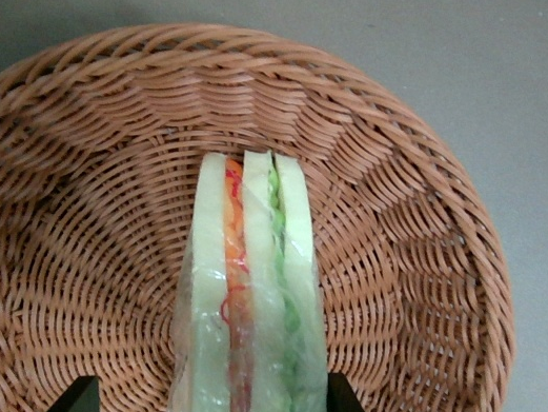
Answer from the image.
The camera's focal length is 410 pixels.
What distance separates the spot at pixel 206,308 from the camera?
146 mm.
I'd like to know which is nearer the camera: the spot at pixel 139,35 or the spot at pixel 525,346.
Looks like the spot at pixel 139,35.
What's the depth to the spot at pixel 179,40?
Somewhere near 162 mm.
